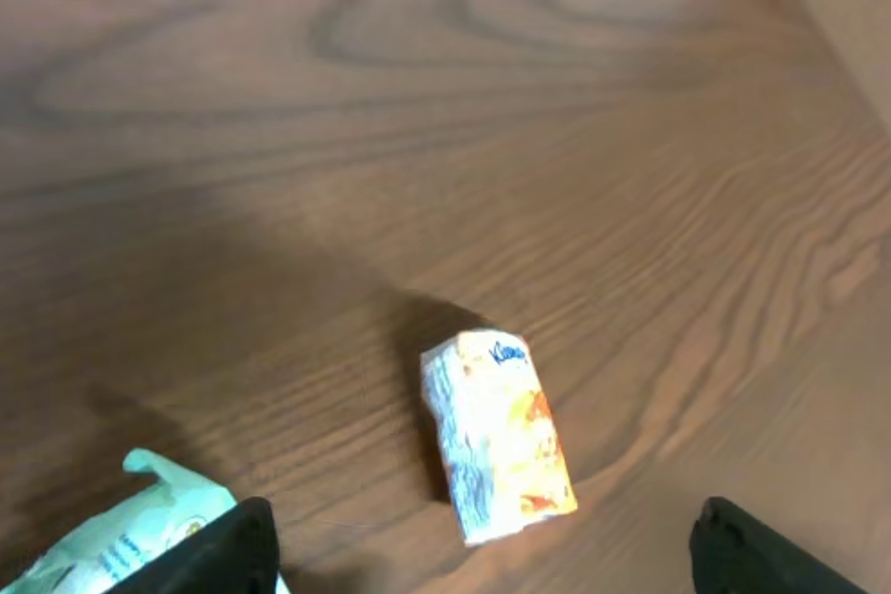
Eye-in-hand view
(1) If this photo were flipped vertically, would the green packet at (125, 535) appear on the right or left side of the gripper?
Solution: left
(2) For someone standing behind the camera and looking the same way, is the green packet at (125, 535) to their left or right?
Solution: left
